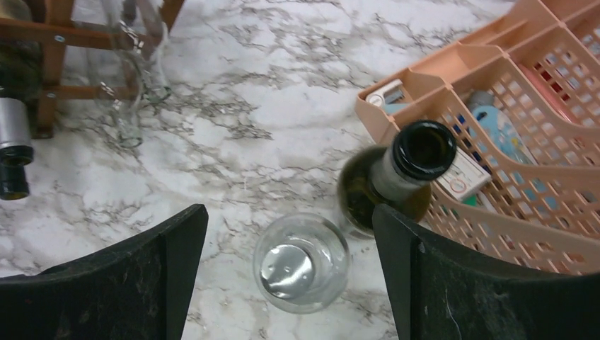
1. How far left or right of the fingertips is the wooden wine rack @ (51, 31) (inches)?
10.4 inches to the left.
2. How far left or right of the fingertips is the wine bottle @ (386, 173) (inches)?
2.1 inches to the right.
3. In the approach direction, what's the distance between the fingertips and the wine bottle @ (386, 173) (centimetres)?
~2.7 centimetres.
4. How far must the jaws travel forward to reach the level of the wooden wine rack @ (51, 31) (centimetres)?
~24.5 centimetres.
